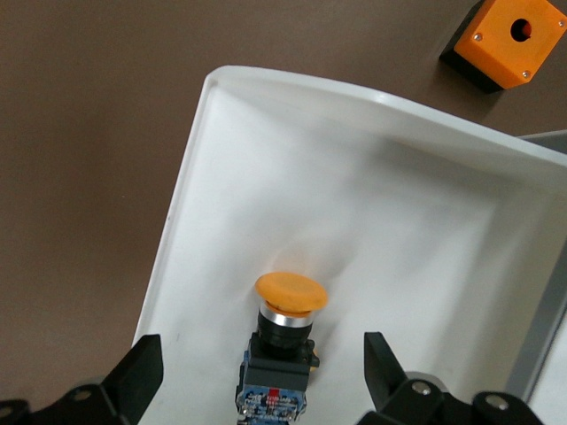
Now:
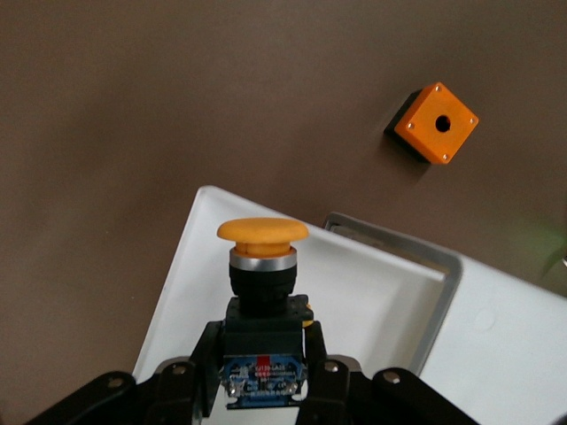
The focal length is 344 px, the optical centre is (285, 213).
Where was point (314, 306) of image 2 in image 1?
[374, 243]
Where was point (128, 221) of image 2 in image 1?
[146, 183]
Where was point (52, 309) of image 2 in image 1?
[72, 285]
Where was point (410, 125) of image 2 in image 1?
[477, 36]
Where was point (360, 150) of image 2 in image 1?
[411, 82]
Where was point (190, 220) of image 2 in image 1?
[199, 125]
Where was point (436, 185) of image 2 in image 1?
[509, 121]
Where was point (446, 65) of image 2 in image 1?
out of view
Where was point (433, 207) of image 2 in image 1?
hidden
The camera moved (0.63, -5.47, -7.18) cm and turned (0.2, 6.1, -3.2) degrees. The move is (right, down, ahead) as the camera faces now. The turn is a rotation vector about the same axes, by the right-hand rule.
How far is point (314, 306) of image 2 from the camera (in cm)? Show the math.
Same point in image 1: (374, 243)
Lens distortion: small
Corrected for the turn = (374, 243) rotated by (-0.2, -6.1, 3.2) degrees = (334, 247)
Shift in y = 247 - 306 = -59 px
Pixels from centre = 247 - 213 = 34 px
Depth = (focal length * move down - pixels from centre * move ahead) / shift = (344 * (-5.47) - 34 * (-7.18)) / (-59) = (-1881.68 - (-244.12)) / (-59) = -1637.56 / (-59) = 27.8 cm
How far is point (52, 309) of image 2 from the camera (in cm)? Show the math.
Same point in image 1: (72, 285)
Lens distortion: small
Corrected for the turn = (72, 285) rotated by (-0.2, -6.1, 3.2) degrees = (13, 278)
Shift in x = 13 - 52 = -39 px
Pixels from centre = 13 - 285 = -272 px
Depth = (focal length * move right - pixels from centre * move ahead) / shift = (344 * 0.63 - (-272) * (-7.18)) / (-39) = (216.72 - 1952.96) / (-39) = -1736.24 / (-39) = 44.5 cm
